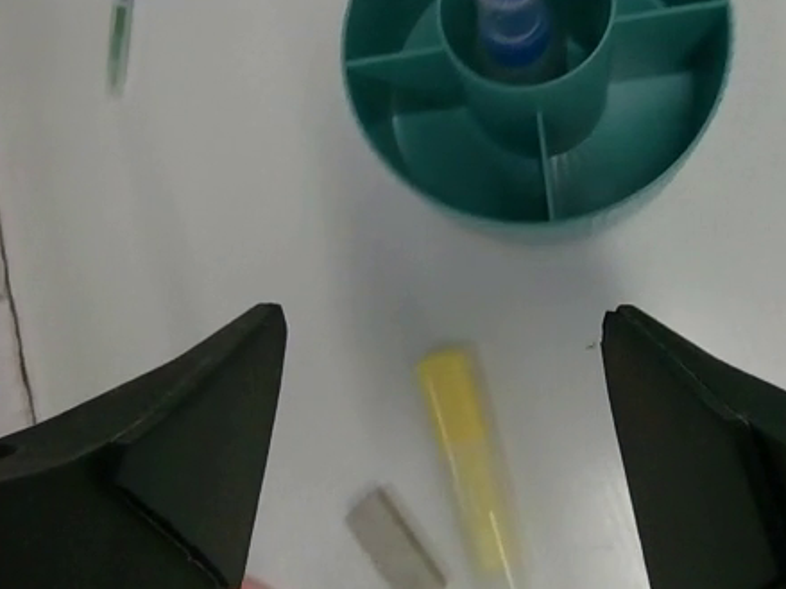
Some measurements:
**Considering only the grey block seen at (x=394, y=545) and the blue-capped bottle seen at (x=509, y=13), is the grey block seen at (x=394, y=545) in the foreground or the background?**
the background

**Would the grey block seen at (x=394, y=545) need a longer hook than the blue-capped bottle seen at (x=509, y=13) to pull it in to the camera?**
yes

